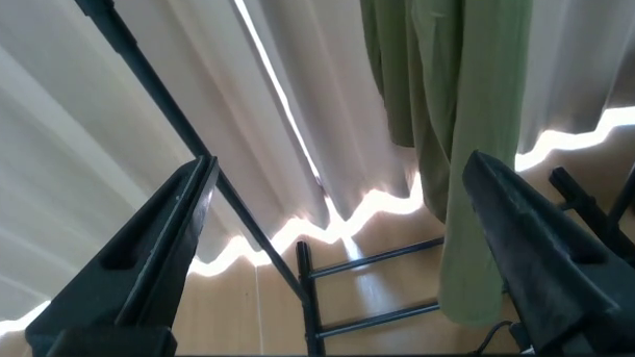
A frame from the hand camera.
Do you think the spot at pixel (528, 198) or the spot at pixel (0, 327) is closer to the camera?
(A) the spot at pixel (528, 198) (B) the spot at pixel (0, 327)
A
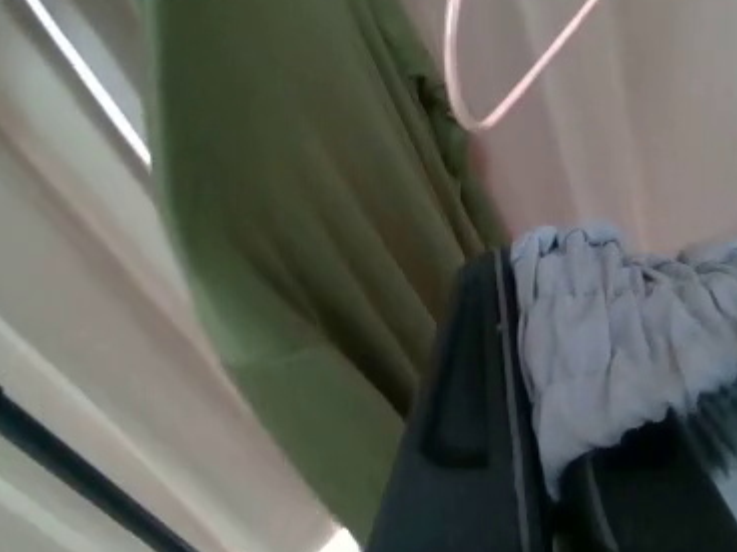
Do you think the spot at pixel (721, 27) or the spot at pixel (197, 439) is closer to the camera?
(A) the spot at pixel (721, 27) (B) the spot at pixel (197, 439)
A
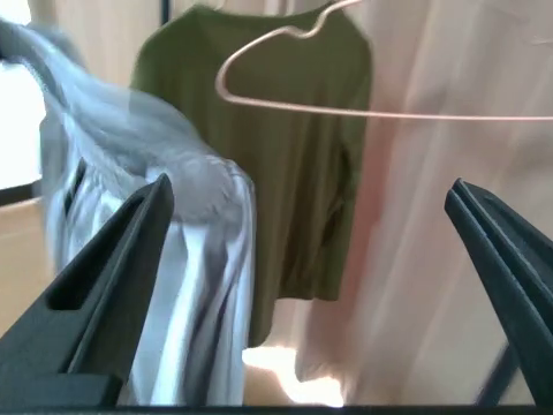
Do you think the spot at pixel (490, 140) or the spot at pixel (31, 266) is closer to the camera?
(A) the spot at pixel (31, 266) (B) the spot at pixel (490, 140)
B
